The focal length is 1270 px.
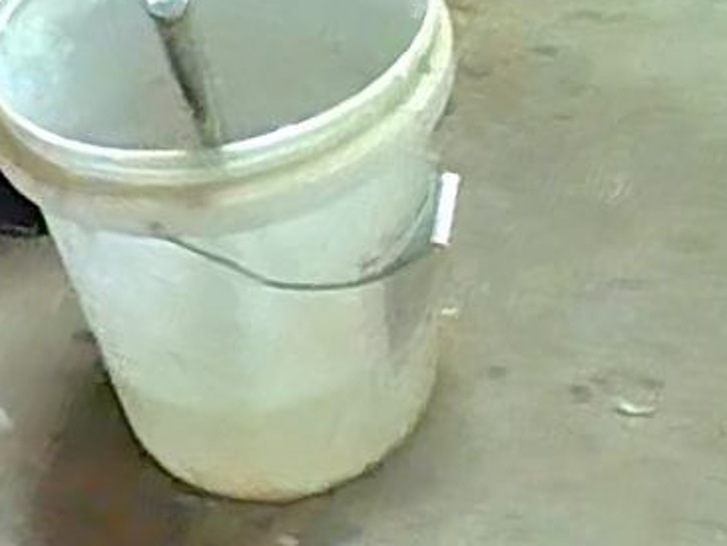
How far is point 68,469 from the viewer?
1.063m

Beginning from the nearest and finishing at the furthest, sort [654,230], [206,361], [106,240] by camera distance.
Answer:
1. [106,240]
2. [206,361]
3. [654,230]

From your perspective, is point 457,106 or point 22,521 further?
point 457,106

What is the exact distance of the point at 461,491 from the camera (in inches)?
40.61

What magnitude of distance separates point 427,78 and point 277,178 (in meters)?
0.130

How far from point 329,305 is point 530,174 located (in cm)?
55.7

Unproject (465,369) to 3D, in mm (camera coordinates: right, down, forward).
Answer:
(90, 85, 1121)

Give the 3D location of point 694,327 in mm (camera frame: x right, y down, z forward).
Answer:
(295, 49, 1135)

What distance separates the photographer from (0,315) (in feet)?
3.945

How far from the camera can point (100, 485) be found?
3.427 feet

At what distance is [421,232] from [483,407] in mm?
240

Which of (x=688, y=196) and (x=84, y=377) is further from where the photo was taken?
(x=688, y=196)

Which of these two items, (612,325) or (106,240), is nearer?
(106,240)

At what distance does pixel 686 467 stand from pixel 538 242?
12.04 inches

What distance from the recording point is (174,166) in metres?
0.755

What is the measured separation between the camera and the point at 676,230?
1254 mm

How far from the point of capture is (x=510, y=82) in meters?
1.449

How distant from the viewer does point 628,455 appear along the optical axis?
1043 mm

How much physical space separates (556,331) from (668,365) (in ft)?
0.345

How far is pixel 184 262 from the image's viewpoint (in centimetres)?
79.8

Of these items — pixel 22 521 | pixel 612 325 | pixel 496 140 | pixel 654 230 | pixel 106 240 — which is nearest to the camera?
pixel 106 240

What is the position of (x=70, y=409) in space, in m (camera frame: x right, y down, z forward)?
(-0.254, 0.118, 1.100)

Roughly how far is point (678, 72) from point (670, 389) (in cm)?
51.1
